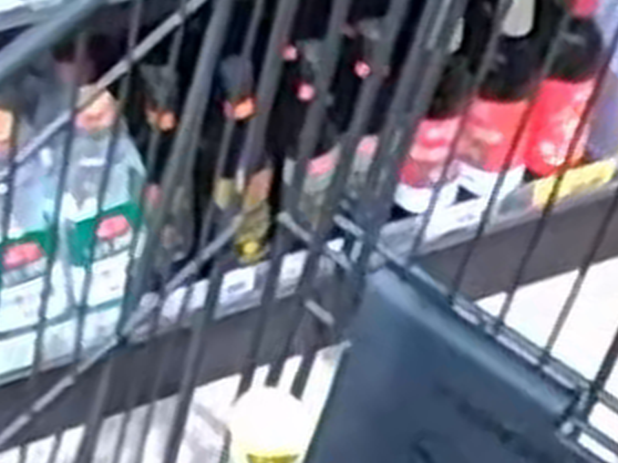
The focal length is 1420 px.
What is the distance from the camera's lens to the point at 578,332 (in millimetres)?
1488

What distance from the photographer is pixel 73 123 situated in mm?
1102

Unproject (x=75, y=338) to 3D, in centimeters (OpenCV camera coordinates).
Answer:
(-20.5, 9.4, 124.6)

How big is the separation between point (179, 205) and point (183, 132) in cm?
7.3

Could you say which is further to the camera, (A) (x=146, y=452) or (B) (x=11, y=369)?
(A) (x=146, y=452)

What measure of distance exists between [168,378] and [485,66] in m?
0.405

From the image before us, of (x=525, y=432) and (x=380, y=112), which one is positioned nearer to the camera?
(x=525, y=432)

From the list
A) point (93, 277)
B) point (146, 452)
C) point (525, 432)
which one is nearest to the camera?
point (525, 432)

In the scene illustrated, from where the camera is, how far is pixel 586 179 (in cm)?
141.8

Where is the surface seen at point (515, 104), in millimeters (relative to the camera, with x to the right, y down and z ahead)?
(190, -117, 1325)

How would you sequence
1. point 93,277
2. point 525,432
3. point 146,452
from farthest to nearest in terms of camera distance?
1. point 146,452
2. point 93,277
3. point 525,432

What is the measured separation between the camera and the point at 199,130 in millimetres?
1169

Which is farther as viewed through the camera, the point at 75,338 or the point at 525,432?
the point at 75,338

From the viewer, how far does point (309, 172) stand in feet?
4.118

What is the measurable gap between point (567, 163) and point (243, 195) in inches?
13.94

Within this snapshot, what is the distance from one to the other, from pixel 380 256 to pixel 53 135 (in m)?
0.381

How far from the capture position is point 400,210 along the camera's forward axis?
1.345 meters

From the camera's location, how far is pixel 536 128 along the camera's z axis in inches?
53.44

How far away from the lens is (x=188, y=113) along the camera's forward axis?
3.771ft

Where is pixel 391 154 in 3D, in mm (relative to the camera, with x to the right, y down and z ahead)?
(74, -70, 1291)

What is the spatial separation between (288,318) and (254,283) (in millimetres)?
59

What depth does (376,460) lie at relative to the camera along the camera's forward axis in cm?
69.1

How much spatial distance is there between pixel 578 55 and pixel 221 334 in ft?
1.367
